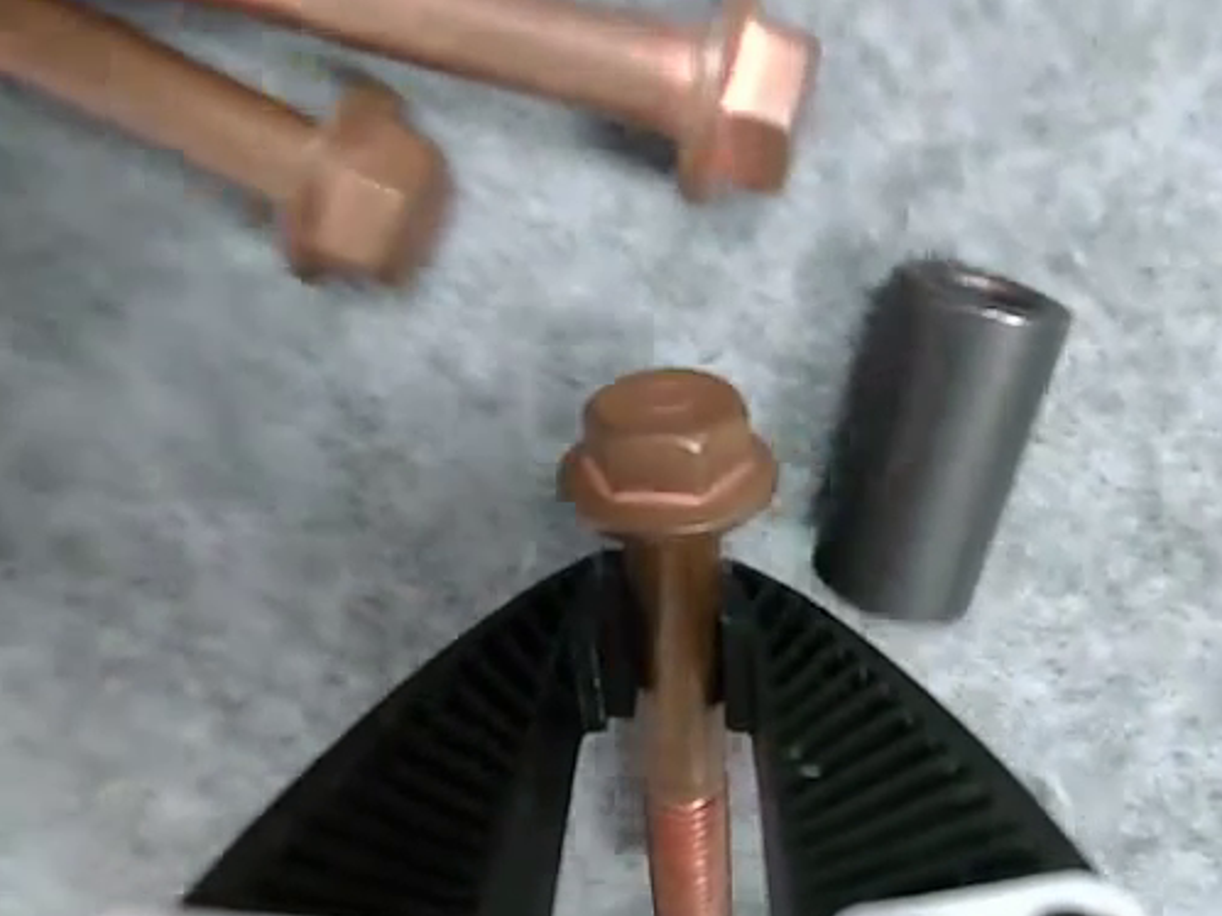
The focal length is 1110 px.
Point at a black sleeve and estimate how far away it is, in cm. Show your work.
Location: (941, 437)
Edges: (864, 608), (985, 271)
Size in pixels = √((985 - 864)² + (608 - 271)²) = 358 px
True size ≈ 3.8 cm
Depth = focal length · true size / size in pixels = 1110 · 3.8 / 358 = 11.8 cm
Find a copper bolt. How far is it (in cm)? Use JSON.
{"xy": [669, 486], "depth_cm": 10.9}
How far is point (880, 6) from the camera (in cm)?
10.7
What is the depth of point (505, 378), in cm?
12.8
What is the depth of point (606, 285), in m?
0.123
